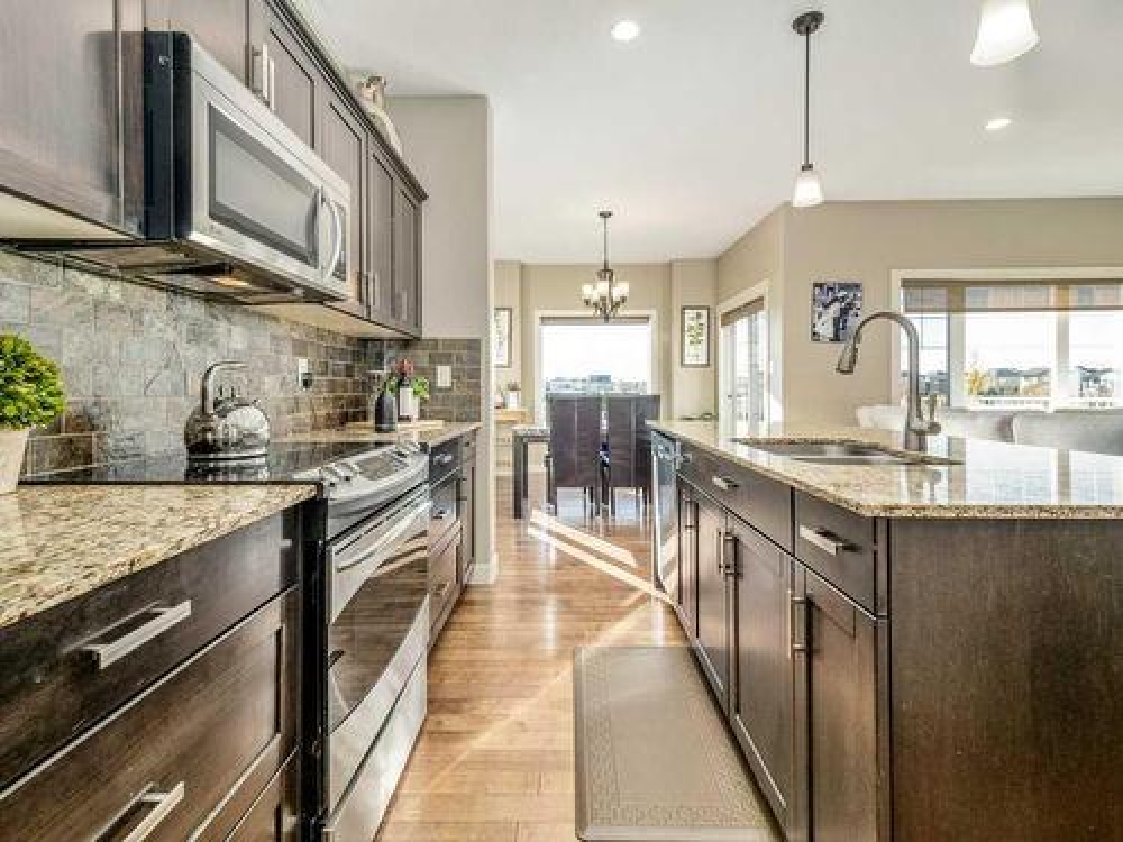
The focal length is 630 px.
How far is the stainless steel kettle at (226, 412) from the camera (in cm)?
146.0
